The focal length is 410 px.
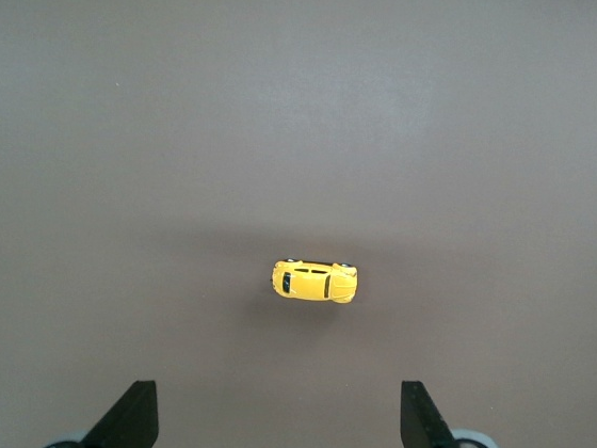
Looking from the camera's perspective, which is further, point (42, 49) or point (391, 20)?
point (42, 49)

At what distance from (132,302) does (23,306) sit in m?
0.153

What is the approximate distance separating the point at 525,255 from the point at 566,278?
2.45 inches

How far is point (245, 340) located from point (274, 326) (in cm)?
4.4

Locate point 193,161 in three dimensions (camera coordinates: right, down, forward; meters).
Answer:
(-0.131, -0.078, 0.521)

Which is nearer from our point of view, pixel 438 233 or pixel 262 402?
pixel 438 233

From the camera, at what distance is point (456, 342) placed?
0.532m

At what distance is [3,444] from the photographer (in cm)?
59.6

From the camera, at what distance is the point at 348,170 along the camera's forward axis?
51.0 centimetres

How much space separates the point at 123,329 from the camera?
0.560 m

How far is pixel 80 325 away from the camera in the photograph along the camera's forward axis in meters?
0.563

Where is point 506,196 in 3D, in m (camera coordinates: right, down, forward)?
(0.256, -0.033, 0.501)

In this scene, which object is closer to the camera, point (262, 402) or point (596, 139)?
point (596, 139)

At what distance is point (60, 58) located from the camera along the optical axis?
1.680 ft

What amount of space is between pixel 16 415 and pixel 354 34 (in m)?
0.691

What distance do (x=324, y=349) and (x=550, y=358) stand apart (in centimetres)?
29.6

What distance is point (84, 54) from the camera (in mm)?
510

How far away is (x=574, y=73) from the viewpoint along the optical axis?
0.476m

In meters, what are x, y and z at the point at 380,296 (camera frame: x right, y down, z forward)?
(0.105, 0.093, 0.530)

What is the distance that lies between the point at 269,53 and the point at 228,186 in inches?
6.53

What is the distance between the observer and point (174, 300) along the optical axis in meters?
0.549
